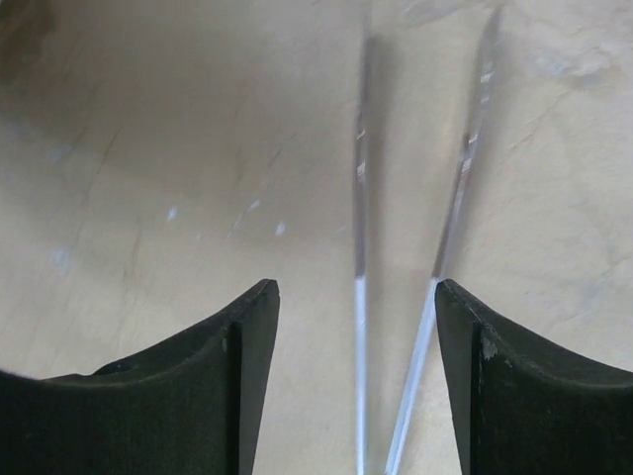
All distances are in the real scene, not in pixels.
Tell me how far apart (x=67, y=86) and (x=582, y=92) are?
31.6 cm

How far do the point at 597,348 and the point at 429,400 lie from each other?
0.103m

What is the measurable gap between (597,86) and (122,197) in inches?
11.63

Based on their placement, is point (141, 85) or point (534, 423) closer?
point (534, 423)

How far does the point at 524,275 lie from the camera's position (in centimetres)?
23.7

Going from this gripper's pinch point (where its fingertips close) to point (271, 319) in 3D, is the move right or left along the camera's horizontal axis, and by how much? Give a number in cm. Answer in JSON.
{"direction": "left", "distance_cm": 2.9}

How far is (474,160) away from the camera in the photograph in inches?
9.47

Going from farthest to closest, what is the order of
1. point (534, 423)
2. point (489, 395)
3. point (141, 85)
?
point (141, 85) > point (489, 395) > point (534, 423)

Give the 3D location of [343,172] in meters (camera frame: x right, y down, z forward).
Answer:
(0.017, -0.039, 0.257)

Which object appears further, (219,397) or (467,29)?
(467,29)

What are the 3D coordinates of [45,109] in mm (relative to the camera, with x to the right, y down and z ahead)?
(-175, -83, 296)

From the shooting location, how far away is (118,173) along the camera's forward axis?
0.288 metres

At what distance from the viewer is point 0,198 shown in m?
0.306

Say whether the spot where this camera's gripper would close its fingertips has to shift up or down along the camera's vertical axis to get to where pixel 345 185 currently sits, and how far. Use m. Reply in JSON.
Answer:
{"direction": "up", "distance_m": 0.049}

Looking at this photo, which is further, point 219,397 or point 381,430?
point 381,430

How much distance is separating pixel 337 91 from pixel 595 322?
8.00 inches

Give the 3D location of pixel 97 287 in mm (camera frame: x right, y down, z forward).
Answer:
(-143, 33, 295)

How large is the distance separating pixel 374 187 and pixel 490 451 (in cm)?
18.6

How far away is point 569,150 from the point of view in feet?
0.751

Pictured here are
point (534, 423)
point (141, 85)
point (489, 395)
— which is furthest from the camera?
point (141, 85)

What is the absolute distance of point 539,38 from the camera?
0.754 ft

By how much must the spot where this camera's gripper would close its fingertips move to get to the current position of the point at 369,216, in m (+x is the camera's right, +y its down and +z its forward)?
(0.017, -0.031, 0.107)

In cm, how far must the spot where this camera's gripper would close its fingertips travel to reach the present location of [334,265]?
11.2

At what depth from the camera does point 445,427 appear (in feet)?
0.825

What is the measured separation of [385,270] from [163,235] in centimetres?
14.3

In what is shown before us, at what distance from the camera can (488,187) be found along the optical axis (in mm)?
240

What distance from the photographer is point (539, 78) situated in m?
0.231
